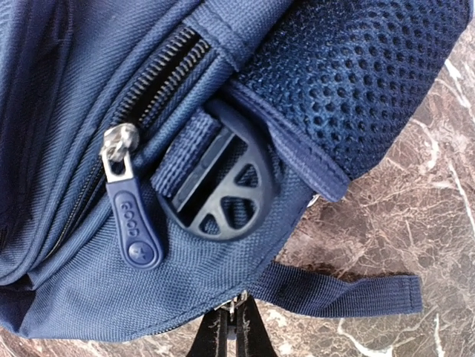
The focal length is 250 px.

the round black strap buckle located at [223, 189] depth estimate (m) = 0.066
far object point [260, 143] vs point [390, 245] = point [390, 245]
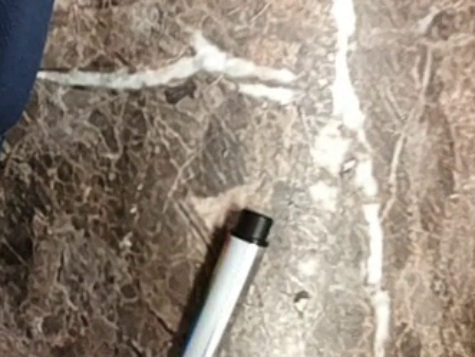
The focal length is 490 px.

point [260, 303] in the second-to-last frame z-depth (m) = 0.130
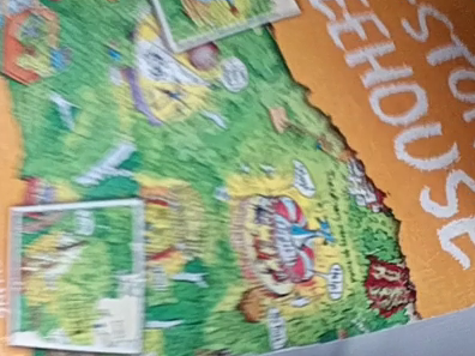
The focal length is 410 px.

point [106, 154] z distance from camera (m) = 0.109
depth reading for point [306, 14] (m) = 0.115
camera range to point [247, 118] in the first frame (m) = 0.069
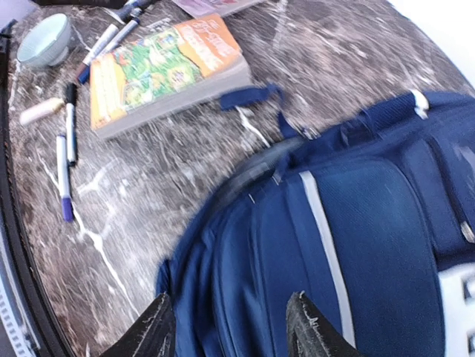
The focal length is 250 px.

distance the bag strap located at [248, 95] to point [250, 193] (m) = 0.133
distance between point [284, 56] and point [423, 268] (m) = 0.289
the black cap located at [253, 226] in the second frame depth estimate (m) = 0.127
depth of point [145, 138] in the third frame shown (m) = 0.109
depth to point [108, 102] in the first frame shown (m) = 0.066
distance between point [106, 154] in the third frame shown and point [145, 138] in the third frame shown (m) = 0.012
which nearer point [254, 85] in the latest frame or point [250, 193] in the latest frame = point [250, 193] in the latest frame
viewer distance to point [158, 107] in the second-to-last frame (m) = 0.111
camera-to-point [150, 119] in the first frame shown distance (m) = 0.068
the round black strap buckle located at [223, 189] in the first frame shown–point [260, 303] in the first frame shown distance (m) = 0.094
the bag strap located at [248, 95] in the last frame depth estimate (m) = 0.284
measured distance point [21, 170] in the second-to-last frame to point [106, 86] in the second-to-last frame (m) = 0.035
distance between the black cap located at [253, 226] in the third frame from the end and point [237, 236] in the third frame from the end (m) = 0.005
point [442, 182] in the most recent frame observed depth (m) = 0.180
